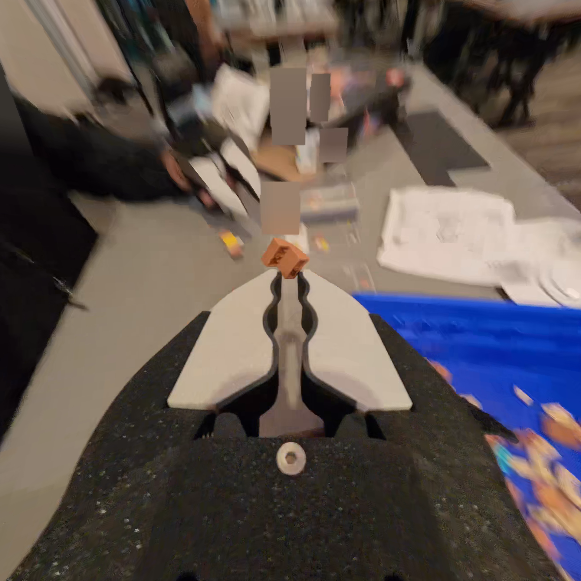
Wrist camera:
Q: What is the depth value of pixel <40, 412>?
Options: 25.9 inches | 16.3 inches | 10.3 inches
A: 10.3 inches
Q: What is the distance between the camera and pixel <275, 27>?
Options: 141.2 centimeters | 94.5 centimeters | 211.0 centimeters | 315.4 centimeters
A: 141.2 centimeters
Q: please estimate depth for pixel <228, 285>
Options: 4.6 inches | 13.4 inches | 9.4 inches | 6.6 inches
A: 13.4 inches
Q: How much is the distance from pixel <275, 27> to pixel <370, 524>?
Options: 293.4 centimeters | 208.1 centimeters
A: 208.1 centimeters
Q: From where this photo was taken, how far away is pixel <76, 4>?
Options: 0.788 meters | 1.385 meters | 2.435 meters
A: 2.435 meters
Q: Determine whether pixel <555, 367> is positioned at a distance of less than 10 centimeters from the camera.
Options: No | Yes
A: No
